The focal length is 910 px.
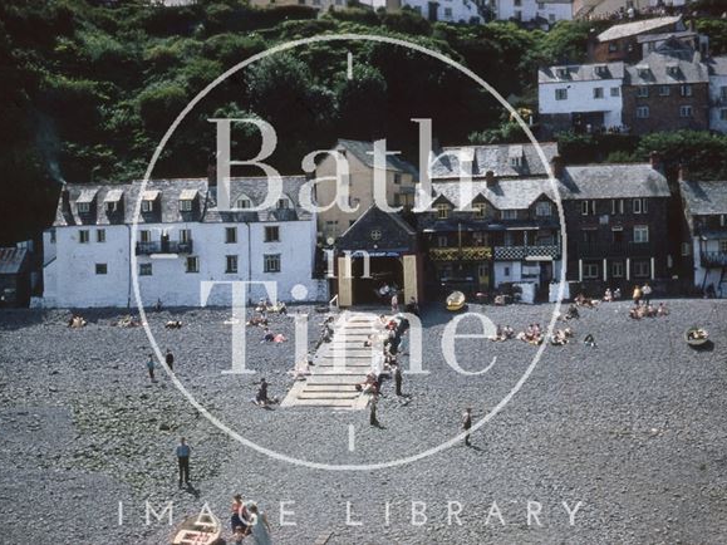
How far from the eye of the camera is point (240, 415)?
30.1 meters

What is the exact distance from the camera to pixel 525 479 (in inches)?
1011

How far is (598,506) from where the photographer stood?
79.9 ft

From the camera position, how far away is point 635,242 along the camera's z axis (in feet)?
157

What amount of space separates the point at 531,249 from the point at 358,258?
29.5 ft

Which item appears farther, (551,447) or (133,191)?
(133,191)

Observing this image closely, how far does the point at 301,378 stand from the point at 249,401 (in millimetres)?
2699

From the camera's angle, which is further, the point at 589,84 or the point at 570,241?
the point at 589,84

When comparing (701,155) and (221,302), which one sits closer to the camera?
(221,302)

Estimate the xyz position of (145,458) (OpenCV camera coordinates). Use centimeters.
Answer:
(-655, 559, 2723)

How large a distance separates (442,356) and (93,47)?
5148 cm

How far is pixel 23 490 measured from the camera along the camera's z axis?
25697 mm

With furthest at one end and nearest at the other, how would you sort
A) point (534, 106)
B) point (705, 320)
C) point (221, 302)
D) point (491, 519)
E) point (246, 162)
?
point (534, 106) → point (246, 162) → point (221, 302) → point (705, 320) → point (491, 519)

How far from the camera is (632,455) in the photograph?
2716 centimetres

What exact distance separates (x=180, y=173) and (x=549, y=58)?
33.1m

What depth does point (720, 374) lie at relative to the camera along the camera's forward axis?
108 ft

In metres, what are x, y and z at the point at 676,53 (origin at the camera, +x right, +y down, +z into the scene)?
(21.97, -15.40, 64.51)

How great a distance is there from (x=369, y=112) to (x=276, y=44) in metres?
13.4

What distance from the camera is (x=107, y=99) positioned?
68.9 m

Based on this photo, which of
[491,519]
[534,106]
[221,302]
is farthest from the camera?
[534,106]

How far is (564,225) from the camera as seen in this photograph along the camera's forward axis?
156ft

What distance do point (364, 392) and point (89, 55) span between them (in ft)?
173

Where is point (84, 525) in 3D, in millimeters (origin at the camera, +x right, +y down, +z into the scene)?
(-7305, 6631, 23784)
